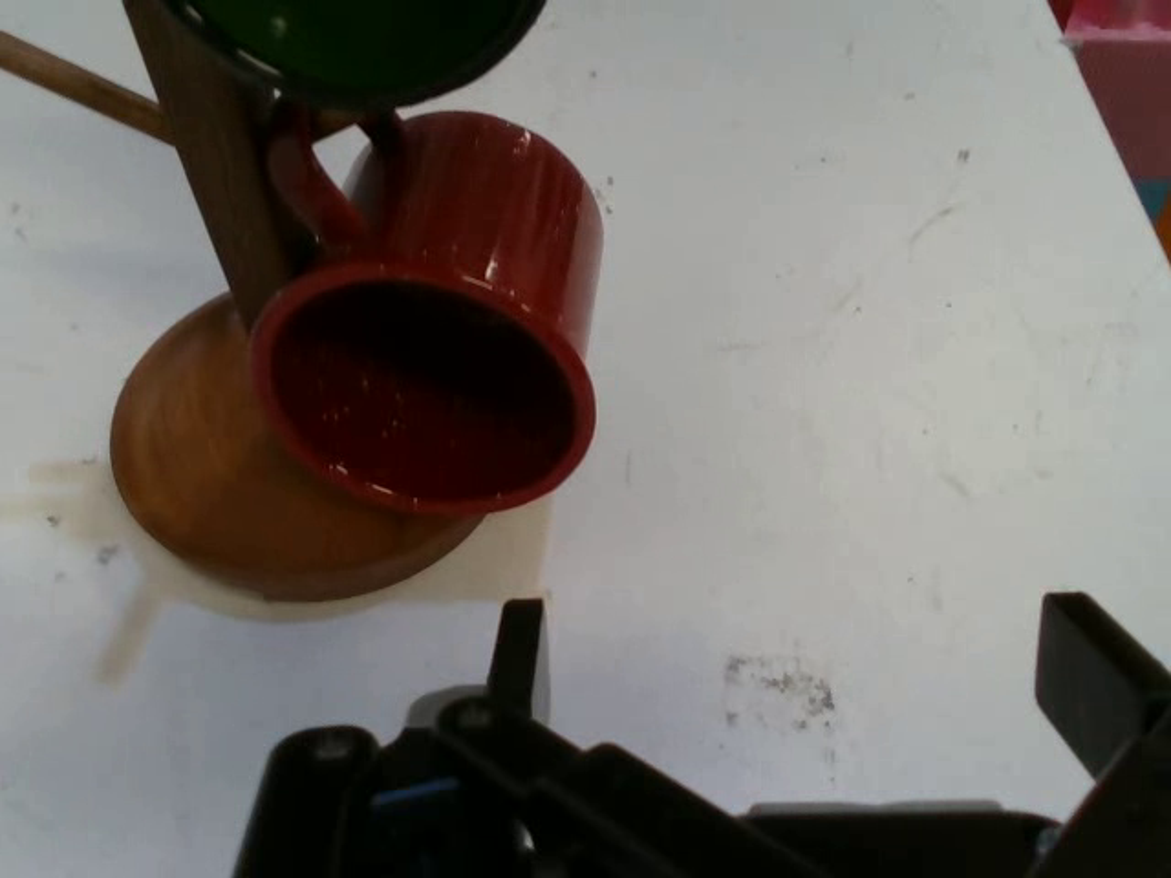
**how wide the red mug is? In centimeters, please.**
9.0 centimeters

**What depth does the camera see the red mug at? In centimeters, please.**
38.0 centimeters

